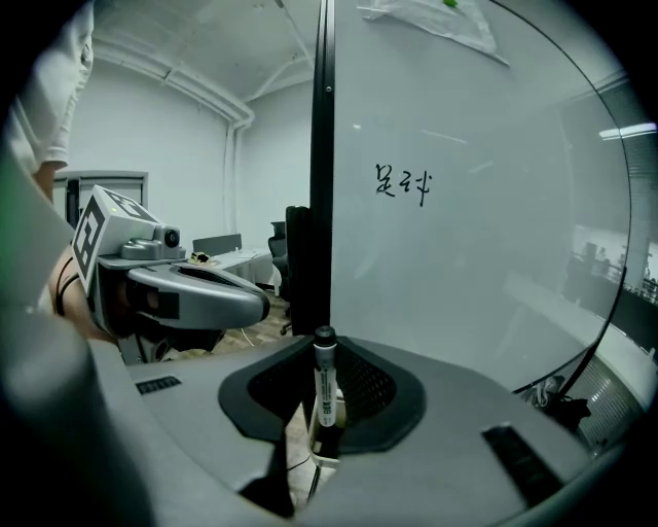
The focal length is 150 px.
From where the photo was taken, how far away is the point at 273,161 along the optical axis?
1.94 m

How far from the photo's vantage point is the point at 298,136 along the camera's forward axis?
179.9cm

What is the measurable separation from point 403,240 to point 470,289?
9.0 centimetres

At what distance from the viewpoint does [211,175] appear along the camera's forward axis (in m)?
1.67

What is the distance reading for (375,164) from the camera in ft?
0.37

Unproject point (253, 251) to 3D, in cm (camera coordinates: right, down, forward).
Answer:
(-109.2, -14.2, 209.9)

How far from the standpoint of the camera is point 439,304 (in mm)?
133

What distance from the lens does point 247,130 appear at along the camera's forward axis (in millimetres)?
1873

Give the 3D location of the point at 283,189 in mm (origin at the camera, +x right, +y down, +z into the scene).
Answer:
(-651, -1008, 2027)

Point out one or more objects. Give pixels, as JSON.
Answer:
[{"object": "marker", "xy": [324, 397]}]

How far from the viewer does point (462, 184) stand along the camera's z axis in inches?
4.06

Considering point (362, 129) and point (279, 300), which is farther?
point (279, 300)

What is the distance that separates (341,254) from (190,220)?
7.356 feet

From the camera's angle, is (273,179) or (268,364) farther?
(273,179)

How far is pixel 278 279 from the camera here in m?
2.20

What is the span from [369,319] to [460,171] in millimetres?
163

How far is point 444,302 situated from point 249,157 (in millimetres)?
2818
